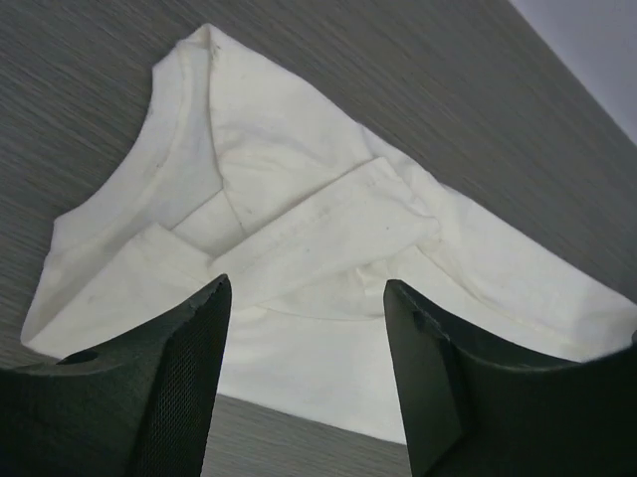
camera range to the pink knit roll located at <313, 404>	no pink knit roll in view
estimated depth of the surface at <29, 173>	24.9 cm
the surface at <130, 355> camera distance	7.7 cm
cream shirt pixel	<300, 199>
